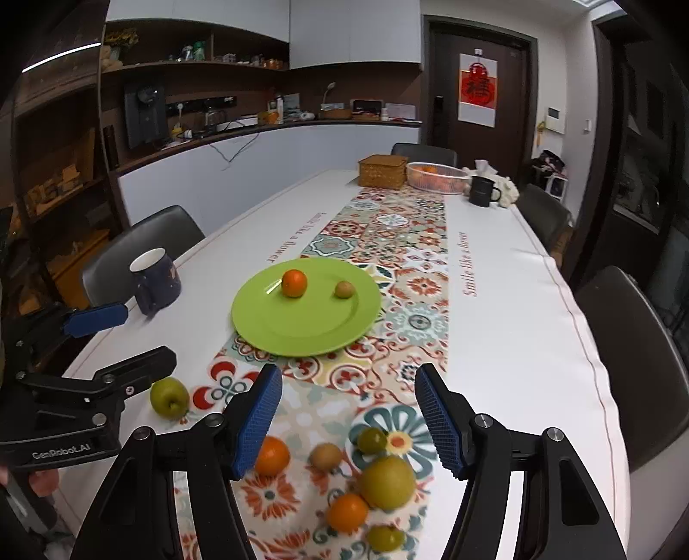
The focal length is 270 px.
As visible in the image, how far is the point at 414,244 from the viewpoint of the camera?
0.563m

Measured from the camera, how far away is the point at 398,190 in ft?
2.956

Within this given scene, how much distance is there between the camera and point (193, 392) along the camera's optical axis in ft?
0.894

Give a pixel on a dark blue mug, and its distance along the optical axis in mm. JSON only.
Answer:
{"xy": [156, 280], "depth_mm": 364}

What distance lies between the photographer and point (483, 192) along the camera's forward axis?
0.779 meters

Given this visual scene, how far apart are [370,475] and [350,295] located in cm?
26.6

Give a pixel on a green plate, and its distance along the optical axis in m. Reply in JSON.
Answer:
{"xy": [302, 328], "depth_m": 0.358}

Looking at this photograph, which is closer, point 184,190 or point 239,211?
point 184,190

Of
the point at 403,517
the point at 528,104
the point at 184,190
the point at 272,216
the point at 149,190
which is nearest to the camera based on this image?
the point at 403,517

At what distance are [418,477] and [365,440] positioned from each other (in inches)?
2.60

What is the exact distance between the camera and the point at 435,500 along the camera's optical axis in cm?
18.2

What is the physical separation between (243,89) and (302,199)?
5.321 feet

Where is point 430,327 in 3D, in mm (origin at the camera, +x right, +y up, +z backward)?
(116, -43, -363)

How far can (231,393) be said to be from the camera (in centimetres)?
27.5

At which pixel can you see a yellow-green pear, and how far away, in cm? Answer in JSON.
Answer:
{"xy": [386, 476], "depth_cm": 17.0}

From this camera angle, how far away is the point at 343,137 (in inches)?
70.45

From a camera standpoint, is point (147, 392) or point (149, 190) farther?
point (149, 190)

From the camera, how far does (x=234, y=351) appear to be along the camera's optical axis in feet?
1.075

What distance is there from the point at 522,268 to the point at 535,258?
86mm

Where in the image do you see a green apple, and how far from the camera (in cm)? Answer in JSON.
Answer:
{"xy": [169, 396], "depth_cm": 22.3}

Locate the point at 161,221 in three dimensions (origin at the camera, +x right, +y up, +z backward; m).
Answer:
(-0.483, 0.195, -0.541)

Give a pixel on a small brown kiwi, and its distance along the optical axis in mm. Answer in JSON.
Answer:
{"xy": [343, 289], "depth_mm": 395}
